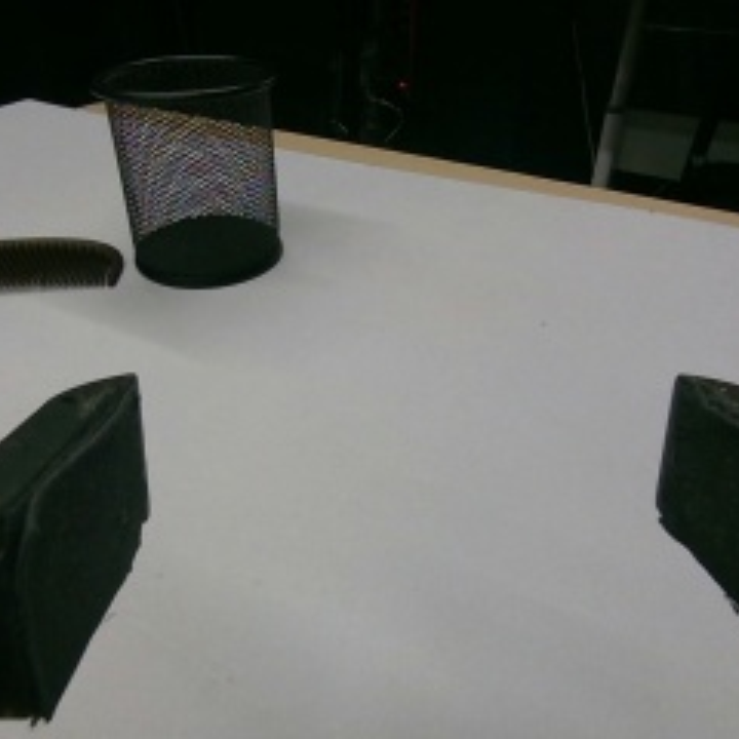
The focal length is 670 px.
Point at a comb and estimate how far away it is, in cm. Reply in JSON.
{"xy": [4, 263], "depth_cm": 36.3}
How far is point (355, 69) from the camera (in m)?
1.919
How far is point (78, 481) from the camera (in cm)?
7.4
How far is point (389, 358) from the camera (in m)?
0.298
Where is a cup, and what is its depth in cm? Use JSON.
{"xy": [186, 100], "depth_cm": 29.3}
